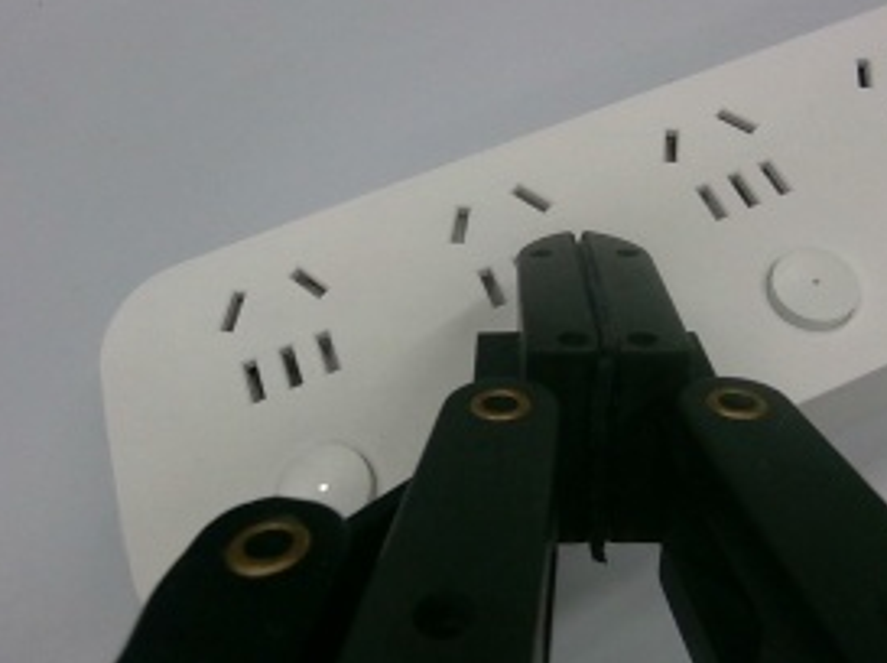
Wider than 30 millimetres? I mean the round button at (813, 287).
A: No
B: Yes
Answer: A
